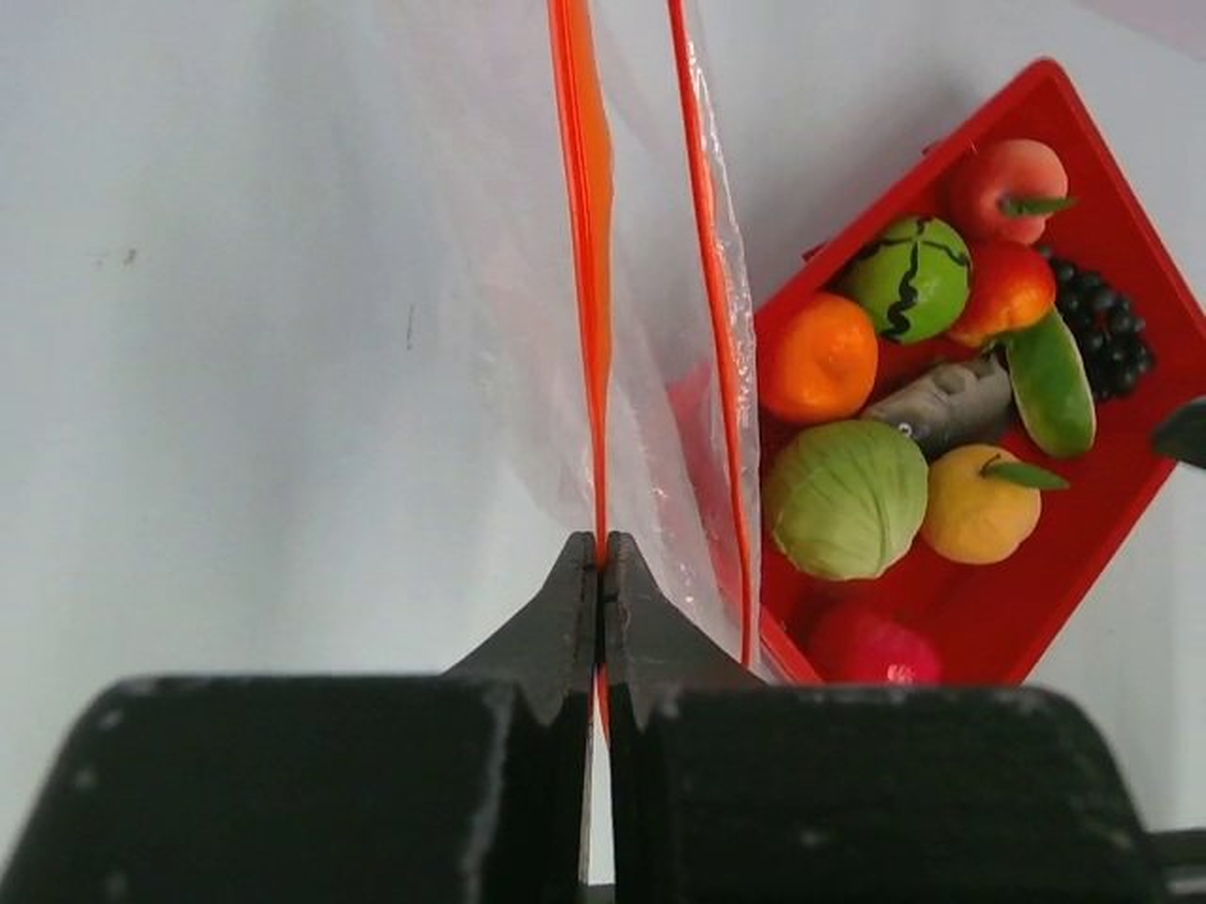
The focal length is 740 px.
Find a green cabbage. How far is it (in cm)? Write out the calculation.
Pixel: (848, 484)
Opposite edges: (764, 500), (926, 500)
Size in pixels = 926 - 764 = 162 px
Real size ≈ 9.2 cm
Distance from the camera = focal length · real size / size in pixels = 740 · 9.2 / 162 = 42.0 cm
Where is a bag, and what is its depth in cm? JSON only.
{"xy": [479, 74], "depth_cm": 42.9}
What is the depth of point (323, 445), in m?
0.388
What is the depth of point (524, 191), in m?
0.437
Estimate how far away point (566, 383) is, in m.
0.440
